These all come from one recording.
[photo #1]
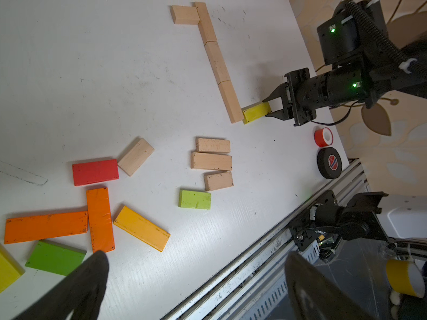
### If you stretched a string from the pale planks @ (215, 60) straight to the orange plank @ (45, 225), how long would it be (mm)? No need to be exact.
approximately 412 millimetres

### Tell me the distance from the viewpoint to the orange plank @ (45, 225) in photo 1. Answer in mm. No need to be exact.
approximately 216 millimetres

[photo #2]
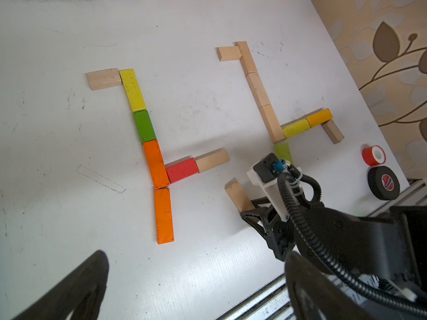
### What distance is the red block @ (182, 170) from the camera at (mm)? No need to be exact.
approximately 344 millimetres

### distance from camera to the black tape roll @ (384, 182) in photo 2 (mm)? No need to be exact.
approximately 519 millimetres

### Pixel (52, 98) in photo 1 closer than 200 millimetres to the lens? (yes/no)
no

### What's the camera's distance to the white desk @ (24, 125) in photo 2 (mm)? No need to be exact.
approximately 280 millimetres

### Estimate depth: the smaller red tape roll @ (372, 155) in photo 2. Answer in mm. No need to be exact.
approximately 524 millimetres

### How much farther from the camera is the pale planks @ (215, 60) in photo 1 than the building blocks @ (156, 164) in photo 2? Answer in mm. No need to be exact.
71 millimetres

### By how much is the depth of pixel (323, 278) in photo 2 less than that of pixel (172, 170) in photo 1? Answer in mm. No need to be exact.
247 millimetres

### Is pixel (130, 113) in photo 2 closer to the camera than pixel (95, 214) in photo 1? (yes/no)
no

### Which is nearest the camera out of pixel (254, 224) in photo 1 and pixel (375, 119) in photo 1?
pixel (254, 224) in photo 1

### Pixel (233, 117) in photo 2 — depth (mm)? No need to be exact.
approximately 429 millimetres

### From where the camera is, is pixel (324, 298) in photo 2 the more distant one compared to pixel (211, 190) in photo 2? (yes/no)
no

